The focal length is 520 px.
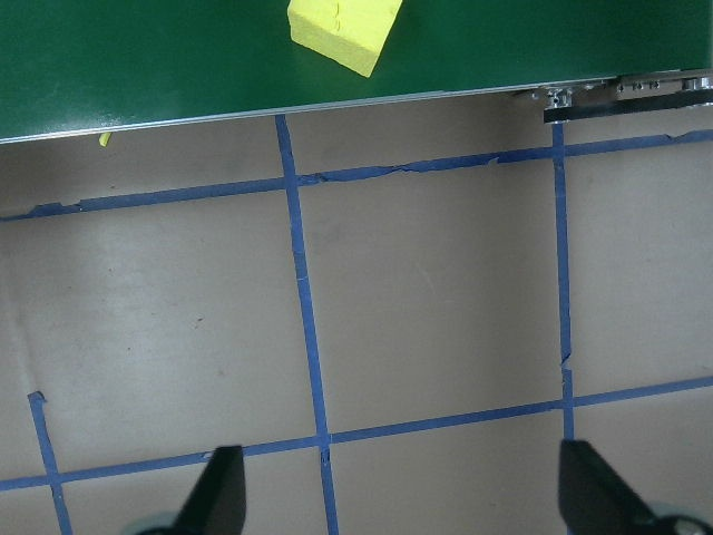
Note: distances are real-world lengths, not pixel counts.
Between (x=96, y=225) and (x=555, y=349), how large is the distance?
0.430 m

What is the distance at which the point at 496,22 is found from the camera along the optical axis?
1.220ft

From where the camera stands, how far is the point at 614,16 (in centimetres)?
38.0

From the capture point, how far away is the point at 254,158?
1.443ft

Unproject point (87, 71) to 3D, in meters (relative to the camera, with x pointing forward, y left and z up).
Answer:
(0.353, 0.188, 0.134)

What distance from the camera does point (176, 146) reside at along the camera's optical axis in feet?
1.418

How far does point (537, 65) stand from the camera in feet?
1.238

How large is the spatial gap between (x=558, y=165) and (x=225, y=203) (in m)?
0.298

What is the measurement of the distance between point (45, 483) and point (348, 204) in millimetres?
377

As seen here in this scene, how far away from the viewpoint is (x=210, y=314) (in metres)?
0.458

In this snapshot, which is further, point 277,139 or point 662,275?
point 662,275

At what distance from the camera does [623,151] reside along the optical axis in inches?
18.45

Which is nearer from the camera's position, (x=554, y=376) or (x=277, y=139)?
(x=277, y=139)

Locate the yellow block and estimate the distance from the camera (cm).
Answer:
[344,30], 32.9 cm

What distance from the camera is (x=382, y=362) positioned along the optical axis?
1.575ft

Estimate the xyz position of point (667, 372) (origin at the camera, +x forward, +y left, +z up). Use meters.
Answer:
(0.509, -0.304, -0.105)

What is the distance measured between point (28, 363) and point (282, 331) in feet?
0.731

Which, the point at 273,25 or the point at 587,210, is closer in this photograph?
the point at 273,25
